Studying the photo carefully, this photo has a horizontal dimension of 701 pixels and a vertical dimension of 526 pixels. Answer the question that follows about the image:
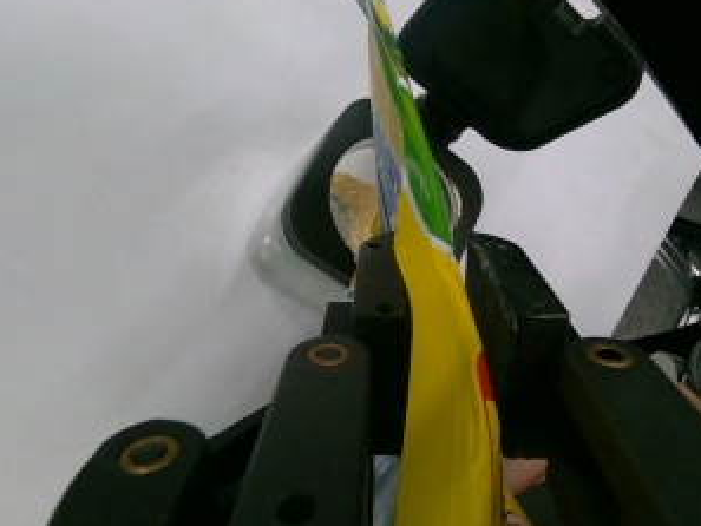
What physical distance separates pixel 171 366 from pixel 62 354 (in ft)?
0.145

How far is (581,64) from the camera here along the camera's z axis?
0.544 ft

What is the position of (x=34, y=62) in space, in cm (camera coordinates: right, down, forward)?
(-14.2, -9.0, 24.1)

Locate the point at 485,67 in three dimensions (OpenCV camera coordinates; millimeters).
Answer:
(50, -72, 186)

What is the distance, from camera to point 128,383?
0.236m

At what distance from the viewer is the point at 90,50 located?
0.822ft

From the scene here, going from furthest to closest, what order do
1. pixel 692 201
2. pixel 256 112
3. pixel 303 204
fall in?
pixel 692 201 > pixel 256 112 > pixel 303 204

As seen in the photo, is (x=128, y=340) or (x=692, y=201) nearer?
(x=128, y=340)

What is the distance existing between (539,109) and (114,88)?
0.196m

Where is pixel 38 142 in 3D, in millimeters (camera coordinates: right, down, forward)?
(-138, -53, 237)

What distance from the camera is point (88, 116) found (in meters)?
0.246

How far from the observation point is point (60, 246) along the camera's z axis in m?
0.234

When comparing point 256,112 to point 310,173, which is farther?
point 256,112

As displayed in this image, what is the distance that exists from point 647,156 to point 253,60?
313mm

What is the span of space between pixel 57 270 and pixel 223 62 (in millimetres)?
132

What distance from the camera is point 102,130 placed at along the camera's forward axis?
24.7 centimetres

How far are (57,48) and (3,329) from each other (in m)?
0.129

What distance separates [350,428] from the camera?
0.199 feet

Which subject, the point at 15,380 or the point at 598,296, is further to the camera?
the point at 598,296

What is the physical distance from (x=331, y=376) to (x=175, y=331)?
19.4 centimetres

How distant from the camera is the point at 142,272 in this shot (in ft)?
0.803

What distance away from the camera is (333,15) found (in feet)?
0.999

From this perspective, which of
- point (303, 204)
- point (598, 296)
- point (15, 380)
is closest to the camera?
point (303, 204)
